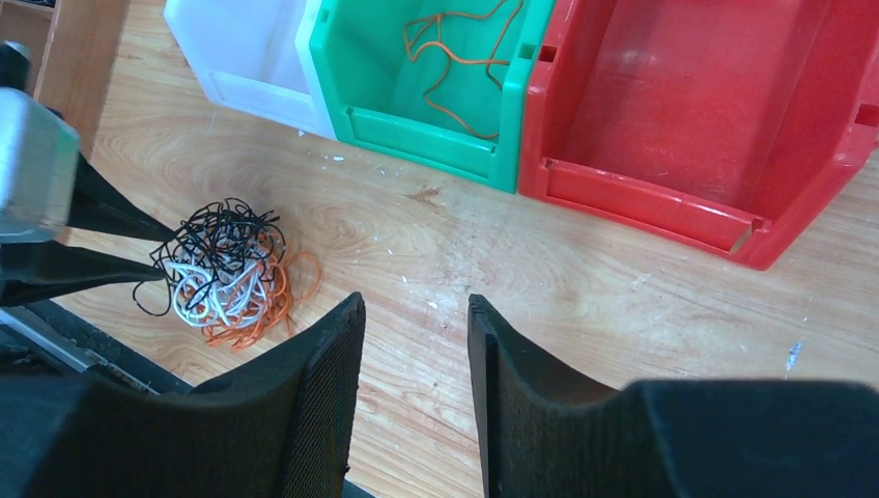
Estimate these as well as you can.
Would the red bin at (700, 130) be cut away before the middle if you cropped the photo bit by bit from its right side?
Yes.
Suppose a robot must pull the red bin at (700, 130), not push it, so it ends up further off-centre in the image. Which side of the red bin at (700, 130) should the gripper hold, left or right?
Right.
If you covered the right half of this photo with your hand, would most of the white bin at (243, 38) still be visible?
Yes.
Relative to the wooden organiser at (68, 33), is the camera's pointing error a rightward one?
Yes.
